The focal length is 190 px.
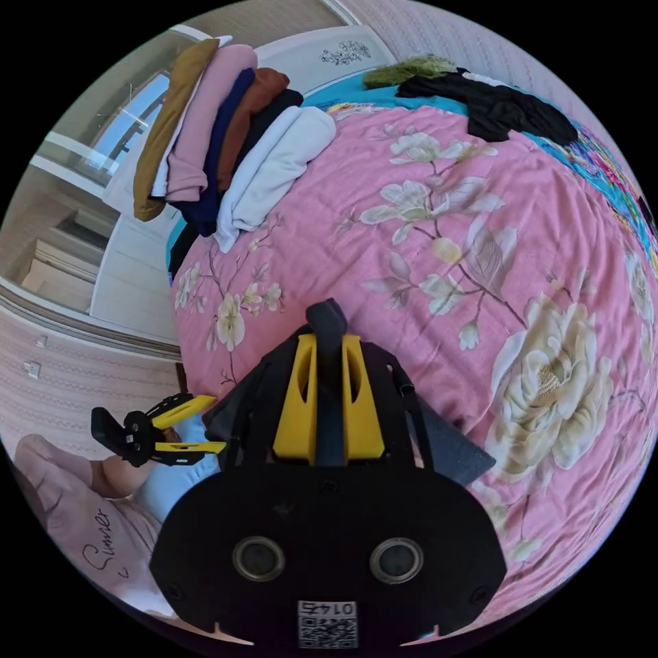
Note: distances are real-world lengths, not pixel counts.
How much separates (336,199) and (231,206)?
171 millimetres

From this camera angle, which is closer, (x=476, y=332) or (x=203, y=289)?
(x=476, y=332)

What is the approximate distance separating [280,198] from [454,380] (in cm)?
34.5

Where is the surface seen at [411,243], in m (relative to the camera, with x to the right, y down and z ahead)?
(0.079, -0.090, 0.164)

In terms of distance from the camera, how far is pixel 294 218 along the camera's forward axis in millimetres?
236

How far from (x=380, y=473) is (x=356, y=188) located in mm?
278

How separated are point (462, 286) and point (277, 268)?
0.20 m

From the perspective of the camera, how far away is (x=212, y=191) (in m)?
0.21

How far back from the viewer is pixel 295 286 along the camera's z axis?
0.21 m

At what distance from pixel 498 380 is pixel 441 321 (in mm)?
69

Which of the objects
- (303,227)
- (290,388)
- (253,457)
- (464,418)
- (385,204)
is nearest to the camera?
(253,457)

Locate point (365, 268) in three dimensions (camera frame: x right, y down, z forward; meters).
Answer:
(0.035, -0.067, 0.180)

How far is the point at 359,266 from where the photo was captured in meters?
0.18

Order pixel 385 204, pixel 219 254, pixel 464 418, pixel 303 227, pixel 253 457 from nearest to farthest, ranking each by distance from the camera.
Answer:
pixel 253 457, pixel 464 418, pixel 385 204, pixel 303 227, pixel 219 254

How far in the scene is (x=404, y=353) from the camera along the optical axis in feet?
0.50

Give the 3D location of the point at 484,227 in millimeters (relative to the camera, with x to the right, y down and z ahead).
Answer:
(150, -106, 132)

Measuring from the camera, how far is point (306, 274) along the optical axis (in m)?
0.21

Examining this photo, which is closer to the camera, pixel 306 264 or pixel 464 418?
pixel 464 418

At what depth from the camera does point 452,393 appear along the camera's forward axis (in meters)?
0.13

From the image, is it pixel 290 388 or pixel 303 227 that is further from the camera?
pixel 303 227

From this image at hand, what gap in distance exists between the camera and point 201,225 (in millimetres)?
256

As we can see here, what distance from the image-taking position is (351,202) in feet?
0.67

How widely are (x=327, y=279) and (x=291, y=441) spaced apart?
0.16 m
